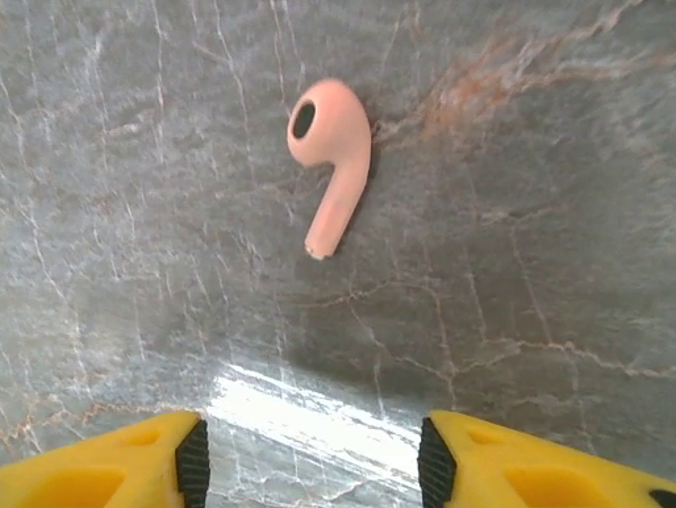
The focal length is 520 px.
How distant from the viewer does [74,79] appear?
4.50 inches

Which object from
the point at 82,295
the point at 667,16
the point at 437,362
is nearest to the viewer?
the point at 667,16

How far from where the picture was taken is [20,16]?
0.379 feet

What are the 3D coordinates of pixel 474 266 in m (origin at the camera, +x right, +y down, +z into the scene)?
(0.025, 0.002, 0.096)

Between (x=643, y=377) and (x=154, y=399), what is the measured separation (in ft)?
0.340

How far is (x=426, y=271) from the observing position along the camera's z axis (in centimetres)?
9.9

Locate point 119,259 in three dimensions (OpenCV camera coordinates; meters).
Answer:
(-0.052, 0.001, 0.120)

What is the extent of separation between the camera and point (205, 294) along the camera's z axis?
0.114 m

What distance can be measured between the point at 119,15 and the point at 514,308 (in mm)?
102

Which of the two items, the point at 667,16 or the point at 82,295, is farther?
the point at 82,295

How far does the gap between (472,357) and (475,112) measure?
45 mm

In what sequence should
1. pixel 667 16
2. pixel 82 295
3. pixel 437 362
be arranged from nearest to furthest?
pixel 667 16, pixel 437 362, pixel 82 295

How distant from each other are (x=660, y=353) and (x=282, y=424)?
0.244ft

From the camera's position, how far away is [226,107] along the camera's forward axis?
104 millimetres

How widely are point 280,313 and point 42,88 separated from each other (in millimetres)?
79

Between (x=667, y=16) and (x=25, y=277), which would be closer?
(x=667, y=16)

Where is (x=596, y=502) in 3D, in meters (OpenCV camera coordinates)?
(0.032, 0.031, 0.066)

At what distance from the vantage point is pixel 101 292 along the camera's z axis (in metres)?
0.123

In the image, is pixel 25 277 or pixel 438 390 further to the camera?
pixel 25 277

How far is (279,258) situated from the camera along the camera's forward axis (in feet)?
0.351

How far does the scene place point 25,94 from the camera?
4.69 inches

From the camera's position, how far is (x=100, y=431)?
0.131m
